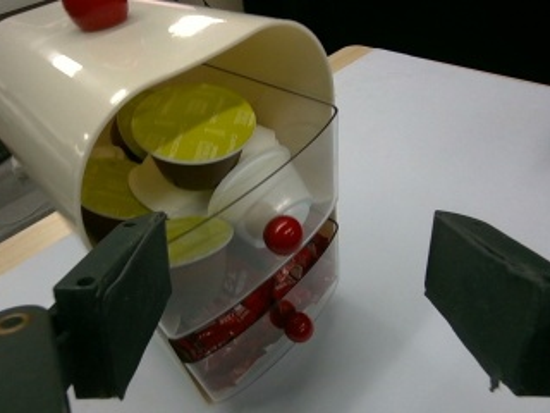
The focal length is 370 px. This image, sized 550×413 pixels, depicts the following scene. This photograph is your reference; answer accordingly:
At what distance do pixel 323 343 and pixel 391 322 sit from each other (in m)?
0.05

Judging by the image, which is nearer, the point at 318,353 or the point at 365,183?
the point at 318,353

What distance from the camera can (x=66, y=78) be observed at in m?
0.13

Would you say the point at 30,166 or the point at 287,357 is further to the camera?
the point at 287,357

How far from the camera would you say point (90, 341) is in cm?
6.5

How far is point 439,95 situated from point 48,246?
0.49 meters

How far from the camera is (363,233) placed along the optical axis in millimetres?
334

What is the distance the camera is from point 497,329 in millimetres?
74

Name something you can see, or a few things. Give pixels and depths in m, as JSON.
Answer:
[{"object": "red knob", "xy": [281, 234], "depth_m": 0.154}]

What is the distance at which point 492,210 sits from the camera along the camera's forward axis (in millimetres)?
333

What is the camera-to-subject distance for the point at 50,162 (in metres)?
0.12

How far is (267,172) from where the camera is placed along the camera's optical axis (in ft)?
0.58

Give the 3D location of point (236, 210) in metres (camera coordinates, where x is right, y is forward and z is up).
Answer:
(-0.016, 0.158, -0.002)

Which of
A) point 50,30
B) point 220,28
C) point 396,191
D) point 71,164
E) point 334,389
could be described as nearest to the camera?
point 71,164

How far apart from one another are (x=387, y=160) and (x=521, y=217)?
0.14 meters

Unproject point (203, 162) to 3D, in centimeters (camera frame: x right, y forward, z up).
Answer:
(-2.8, 14.8, 1.7)

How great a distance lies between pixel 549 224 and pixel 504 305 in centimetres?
30.3

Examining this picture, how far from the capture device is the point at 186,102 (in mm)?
166
